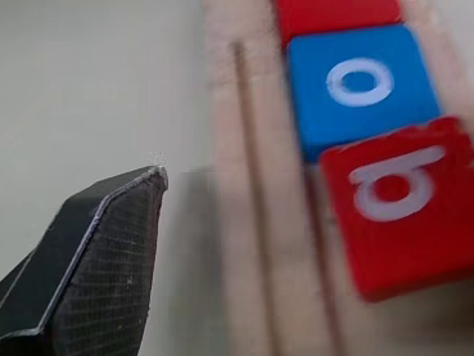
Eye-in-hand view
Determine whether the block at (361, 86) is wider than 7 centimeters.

no

